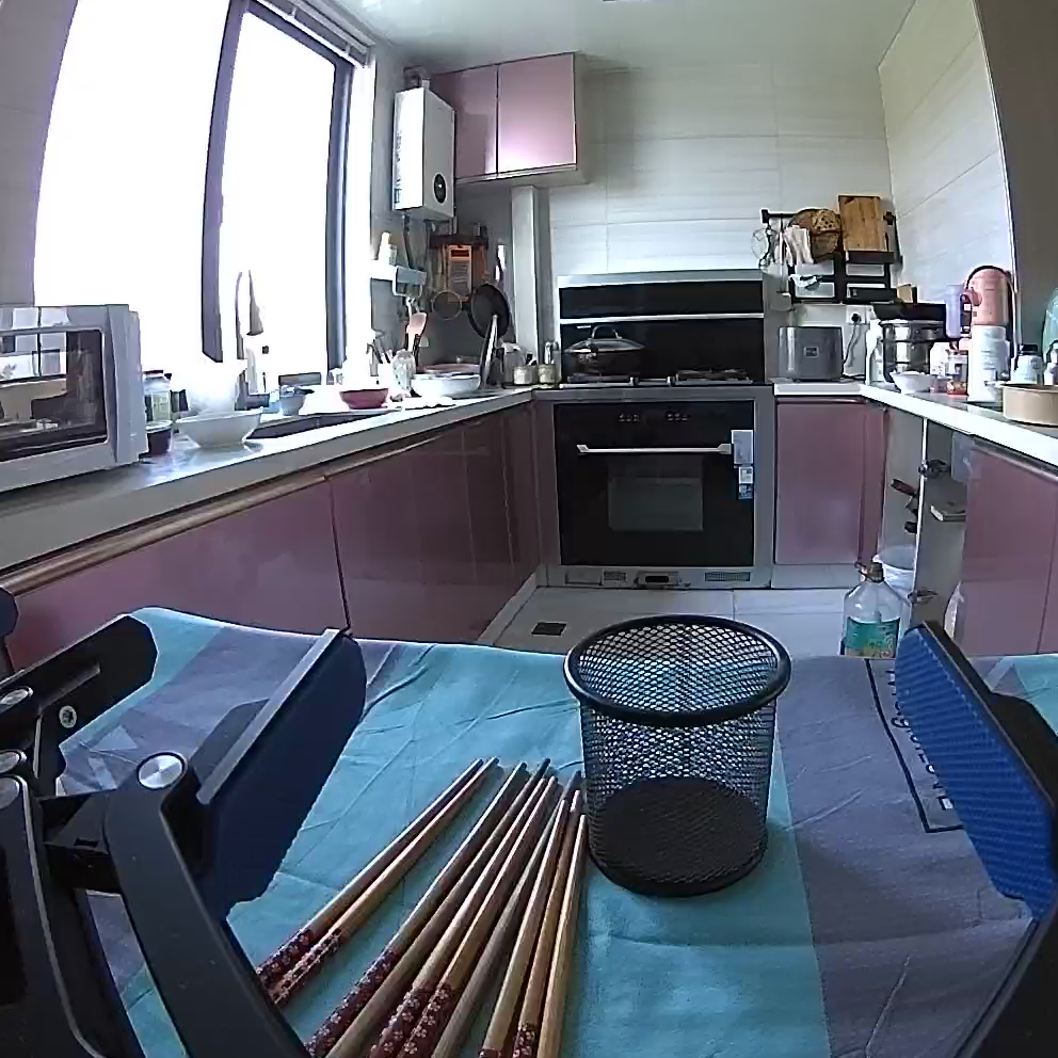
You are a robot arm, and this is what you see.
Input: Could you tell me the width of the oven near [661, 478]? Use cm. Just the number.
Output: 81.3
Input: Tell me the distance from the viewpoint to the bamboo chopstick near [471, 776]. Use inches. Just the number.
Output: 11.8
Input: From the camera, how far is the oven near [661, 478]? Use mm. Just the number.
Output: 2407
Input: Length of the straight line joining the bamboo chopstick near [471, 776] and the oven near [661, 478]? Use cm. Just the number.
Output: 211.7
